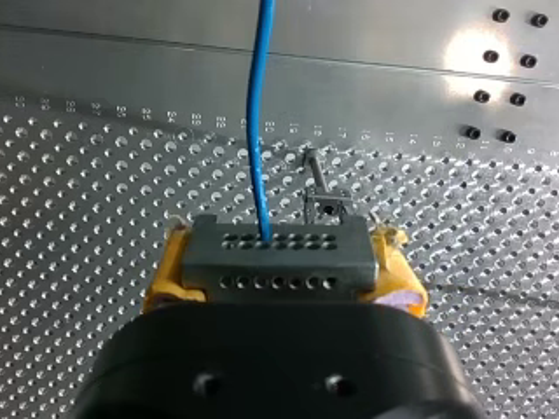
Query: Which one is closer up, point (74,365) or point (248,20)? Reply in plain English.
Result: Closer: point (248,20)
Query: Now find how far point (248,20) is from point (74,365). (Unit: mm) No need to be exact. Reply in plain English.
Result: That's roughly 364 mm.
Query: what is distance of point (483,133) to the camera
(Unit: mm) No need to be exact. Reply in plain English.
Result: About 436 mm.
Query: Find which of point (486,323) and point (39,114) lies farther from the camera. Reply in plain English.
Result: Point (486,323), I'd say.
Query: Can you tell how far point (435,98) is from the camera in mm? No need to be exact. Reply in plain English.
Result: Depth: 425 mm.
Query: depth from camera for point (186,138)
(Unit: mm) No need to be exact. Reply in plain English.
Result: Its depth is about 434 mm.
